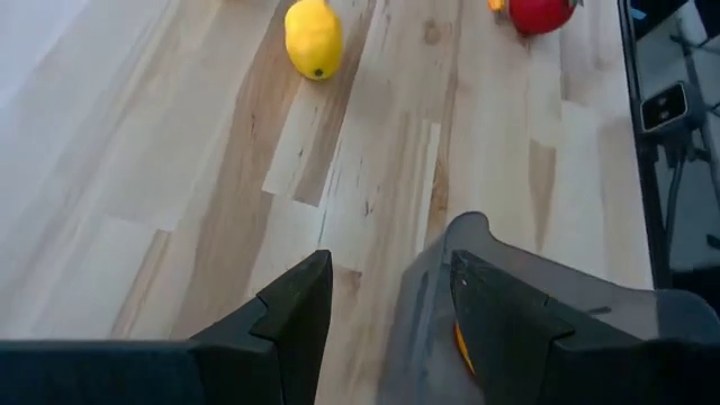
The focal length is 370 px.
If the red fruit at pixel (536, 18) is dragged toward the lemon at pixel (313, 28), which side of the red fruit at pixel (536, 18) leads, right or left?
left
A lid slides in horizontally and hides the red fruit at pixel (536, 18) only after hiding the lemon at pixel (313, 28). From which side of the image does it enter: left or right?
left
